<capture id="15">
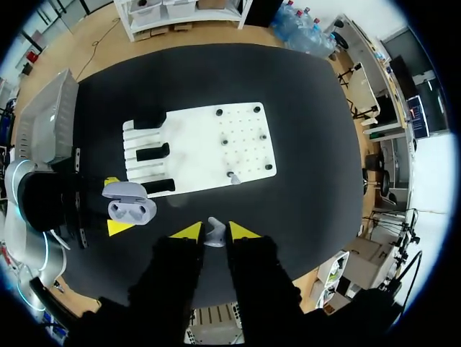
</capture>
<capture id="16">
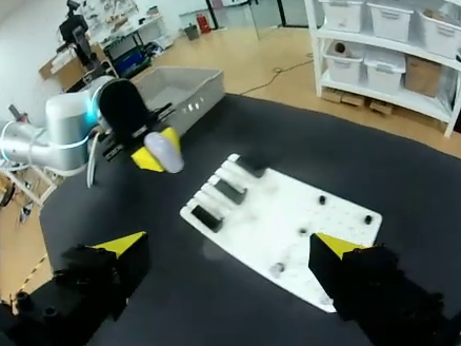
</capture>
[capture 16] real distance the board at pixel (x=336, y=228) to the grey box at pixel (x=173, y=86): 693 millimeters
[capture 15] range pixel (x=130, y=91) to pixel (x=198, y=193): 268 millimeters
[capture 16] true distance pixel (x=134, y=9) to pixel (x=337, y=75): 3983 millimeters
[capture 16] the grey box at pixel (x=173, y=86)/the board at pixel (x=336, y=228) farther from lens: The grey box
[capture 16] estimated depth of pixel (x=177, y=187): 434 millimeters
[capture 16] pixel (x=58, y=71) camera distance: 2096 millimeters
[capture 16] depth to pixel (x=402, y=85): 1226 millimeters
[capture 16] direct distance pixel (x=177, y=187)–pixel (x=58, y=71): 3097 millimeters
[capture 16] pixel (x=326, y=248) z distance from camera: 86 millimeters
